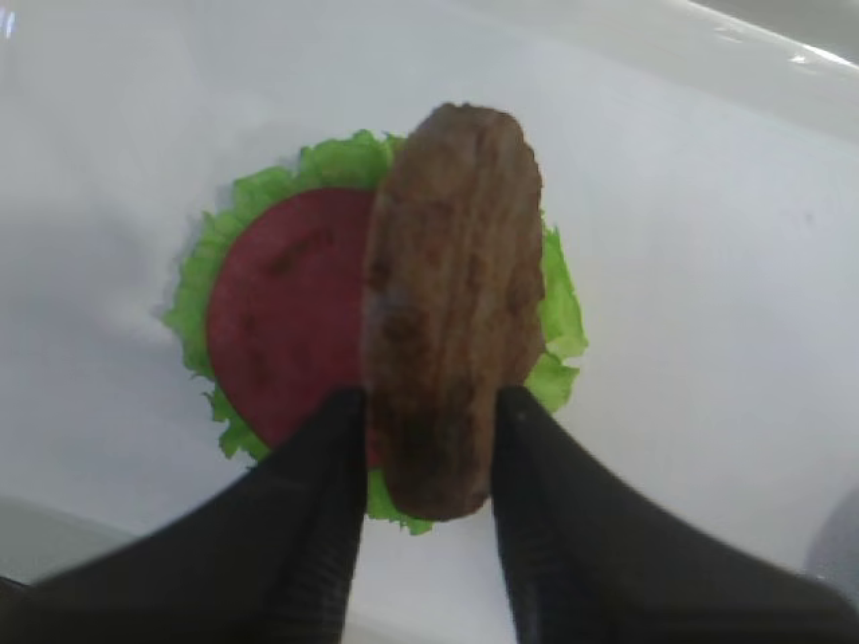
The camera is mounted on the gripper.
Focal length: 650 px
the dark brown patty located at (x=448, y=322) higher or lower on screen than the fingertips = higher
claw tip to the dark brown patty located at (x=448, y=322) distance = 0.033 m
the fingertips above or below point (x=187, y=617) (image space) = above
